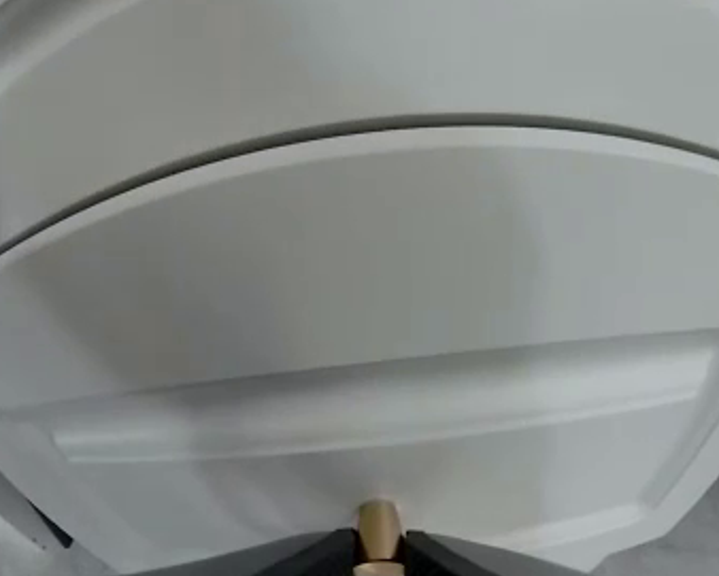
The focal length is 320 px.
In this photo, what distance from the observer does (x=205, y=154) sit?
0.249ft

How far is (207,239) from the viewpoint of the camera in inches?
3.18

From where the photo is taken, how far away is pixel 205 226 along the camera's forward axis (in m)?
0.08

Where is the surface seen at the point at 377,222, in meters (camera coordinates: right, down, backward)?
(0.004, -0.016, -0.079)

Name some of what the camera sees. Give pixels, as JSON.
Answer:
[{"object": "small brass knob", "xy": [377, 526]}]

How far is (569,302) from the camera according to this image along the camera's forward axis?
3.44 inches

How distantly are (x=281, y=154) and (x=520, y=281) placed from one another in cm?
7.0

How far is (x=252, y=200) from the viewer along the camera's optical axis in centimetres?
7.8

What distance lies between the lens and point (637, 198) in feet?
0.24

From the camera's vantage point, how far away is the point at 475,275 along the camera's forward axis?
0.08 m

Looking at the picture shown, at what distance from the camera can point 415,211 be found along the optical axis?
0.257 feet

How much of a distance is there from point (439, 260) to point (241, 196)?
0.167ft

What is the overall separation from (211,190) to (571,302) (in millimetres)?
104

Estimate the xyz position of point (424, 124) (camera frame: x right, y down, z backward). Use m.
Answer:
(0.014, -0.039, -0.074)

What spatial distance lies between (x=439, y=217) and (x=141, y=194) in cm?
7.7
